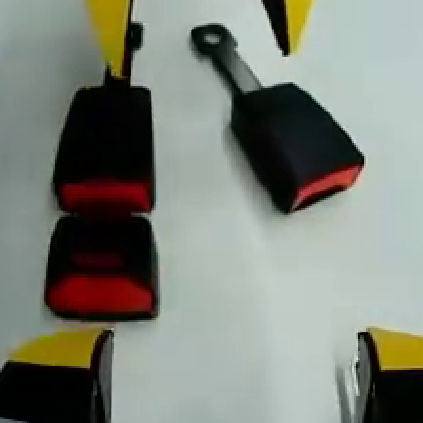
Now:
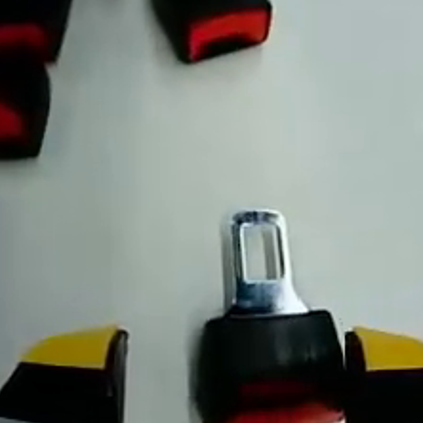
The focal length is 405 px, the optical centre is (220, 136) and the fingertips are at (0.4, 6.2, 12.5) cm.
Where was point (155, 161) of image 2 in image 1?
[271, 316]
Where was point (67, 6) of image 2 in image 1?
[152, 149]
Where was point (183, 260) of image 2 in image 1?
[308, 402]
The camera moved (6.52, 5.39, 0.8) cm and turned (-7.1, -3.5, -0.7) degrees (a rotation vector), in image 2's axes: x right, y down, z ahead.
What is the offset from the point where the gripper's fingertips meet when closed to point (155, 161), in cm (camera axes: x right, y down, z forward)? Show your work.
Same point in image 1: (271, 316)
Lens distortion: large, but it mostly cancels out here
Without the rotation = (271, 316) rotated by (7.1, 3.5, 0.7) degrees = (292, 261)
Shift in x = 292 - 155 = 137 px
Pixels from centre = 292 - 220 = 72 px
Depth = (focal length · move right - pixels from centre · move ahead) / shift = (405 · 6.52 - 72 · 0.8) / 137 = (2640.6 - 57.6) / 137 = 2583 / 137 = 18.9 cm
Right of the camera = (x - centre x) · depth / focal length = (155 - 220) · 18.9 / 405 = -3.0 cm
Down from the camera = (y - centre y) · depth / focal length = (161 - 136) · 18.9 / 405 = 1.2 cm
Offset = (right, down, depth) - fingertips = (-3.0, 1.2, 18.9) - (0.4, 6.2, 12.5) = (-3.4, -5.0, 6.4) cm
Between the fingers? no
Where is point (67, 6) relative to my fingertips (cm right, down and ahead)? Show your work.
Same point in image 1: (152, 149)
Lens distortion: too large to triangulate
Estimated depth ≈ 21.3 cm
Right of the camera ≈ -8.8 cm
Down from the camera ≈ -7.5 cm
Offset = (right, down, depth) - fingertips = (-8.8, -7.5, 21.3) - (0.4, 6.2, 12.5) = (-9.2, -13.7, 8.8) cm
Between the fingers? no
